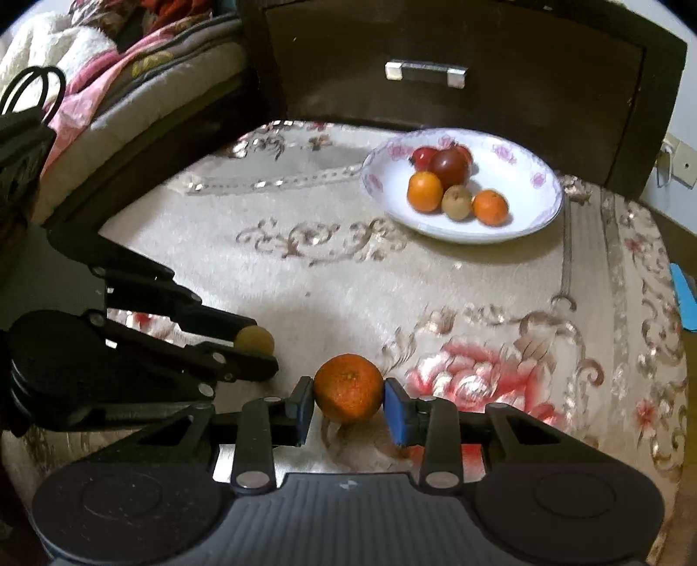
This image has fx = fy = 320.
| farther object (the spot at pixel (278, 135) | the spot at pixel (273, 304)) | the spot at pixel (278, 135) |
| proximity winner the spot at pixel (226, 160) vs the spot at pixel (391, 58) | the spot at pixel (391, 58) |
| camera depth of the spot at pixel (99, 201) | 283mm |
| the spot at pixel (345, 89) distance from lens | 350mm |
